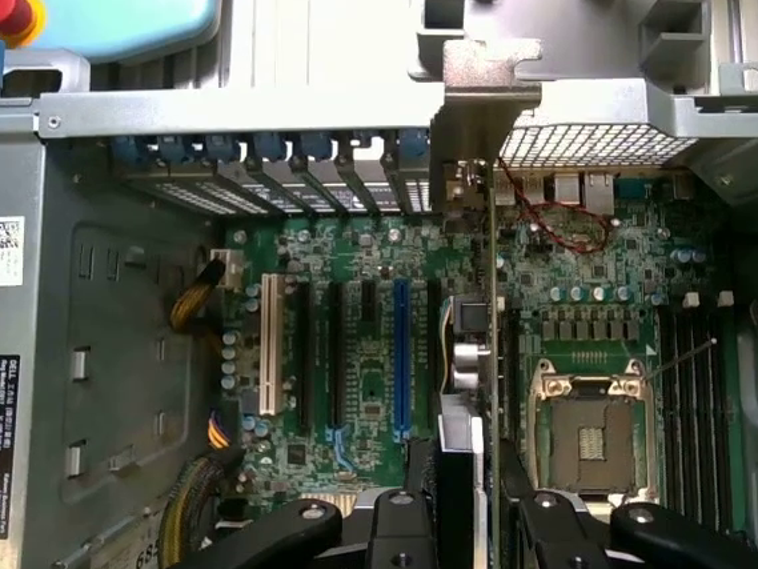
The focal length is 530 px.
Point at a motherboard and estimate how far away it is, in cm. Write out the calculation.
Position in the image: (617, 369)
Edges: (222, 337), (734, 355)
Apparent size = √((734 − 222)² + (355 − 337)²) = 512 px
Physical size ≈ 31.8 cm
Depth = focal length × physical size ÷ apparent size = 530 × 31.8 ÷ 512 = 32.9 cm
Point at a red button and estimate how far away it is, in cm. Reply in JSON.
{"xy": [19, 9], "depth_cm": 32.5}
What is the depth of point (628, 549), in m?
0.095
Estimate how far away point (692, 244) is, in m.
0.329
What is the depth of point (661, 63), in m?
0.343
